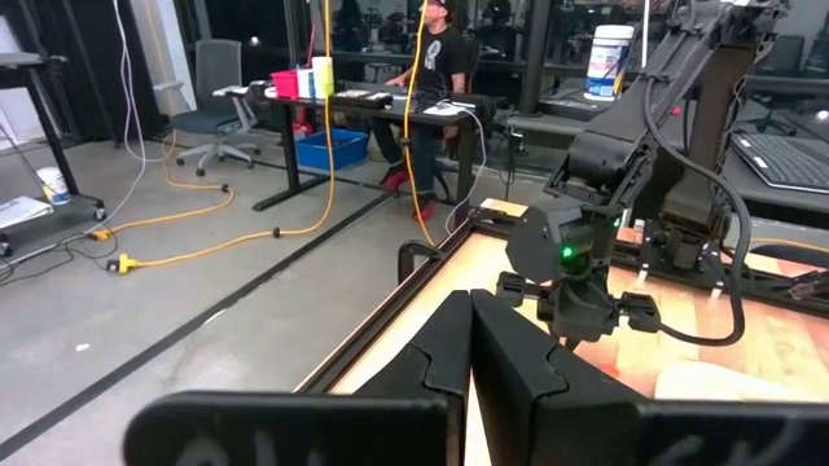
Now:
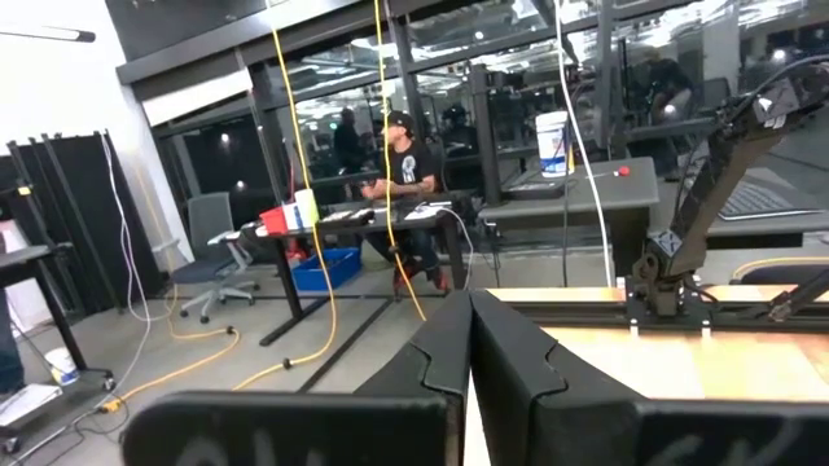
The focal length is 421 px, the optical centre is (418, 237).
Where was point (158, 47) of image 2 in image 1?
out of view
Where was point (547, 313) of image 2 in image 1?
hidden
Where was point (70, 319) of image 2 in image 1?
[64, 142]
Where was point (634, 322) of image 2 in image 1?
[645, 267]
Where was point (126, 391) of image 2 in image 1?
[116, 224]
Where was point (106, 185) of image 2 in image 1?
[108, 1]
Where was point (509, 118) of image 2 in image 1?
[555, 31]
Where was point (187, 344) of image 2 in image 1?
[180, 193]
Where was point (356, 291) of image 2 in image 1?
[357, 178]
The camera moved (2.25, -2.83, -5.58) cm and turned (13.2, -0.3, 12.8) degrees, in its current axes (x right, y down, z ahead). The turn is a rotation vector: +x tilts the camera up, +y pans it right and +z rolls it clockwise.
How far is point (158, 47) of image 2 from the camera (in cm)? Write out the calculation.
Match in image 1: out of view, so can't triangulate
Estimated depth ≈ 392.0 cm
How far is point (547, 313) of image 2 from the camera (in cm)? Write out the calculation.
Match in image 1: hidden, so can't triangulate
Estimated depth ≈ 83.6 cm
